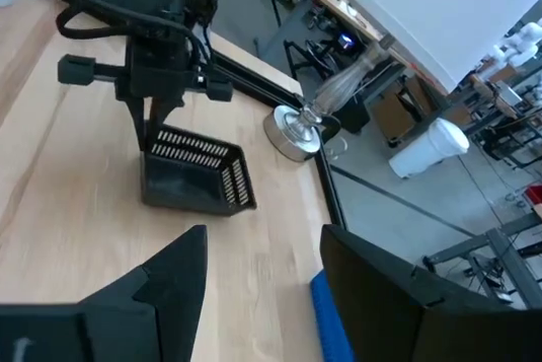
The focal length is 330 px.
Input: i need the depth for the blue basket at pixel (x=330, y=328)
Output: Around 42.9 cm
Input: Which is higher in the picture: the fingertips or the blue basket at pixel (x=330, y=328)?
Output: The fingertips
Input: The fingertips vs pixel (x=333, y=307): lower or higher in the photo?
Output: Higher
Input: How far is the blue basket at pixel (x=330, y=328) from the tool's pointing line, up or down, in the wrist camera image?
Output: Down 27.5 cm
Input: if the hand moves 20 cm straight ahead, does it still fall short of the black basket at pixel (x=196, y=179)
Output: Yes
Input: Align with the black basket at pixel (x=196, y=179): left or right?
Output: Left
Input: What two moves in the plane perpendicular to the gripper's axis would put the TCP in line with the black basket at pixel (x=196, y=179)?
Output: Left 6.4 cm, down 11.2 cm
